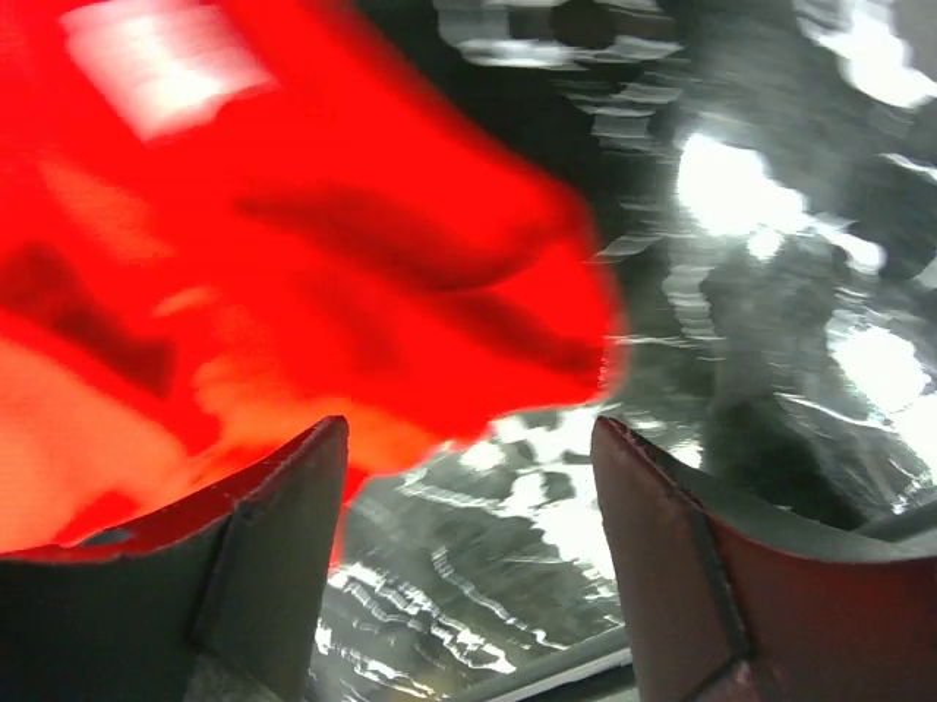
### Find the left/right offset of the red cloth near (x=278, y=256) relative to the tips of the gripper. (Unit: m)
0.054 m left

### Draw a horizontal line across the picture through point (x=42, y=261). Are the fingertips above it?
no

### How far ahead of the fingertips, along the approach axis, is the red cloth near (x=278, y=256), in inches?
1.8 in

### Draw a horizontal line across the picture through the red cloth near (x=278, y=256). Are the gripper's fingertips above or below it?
below

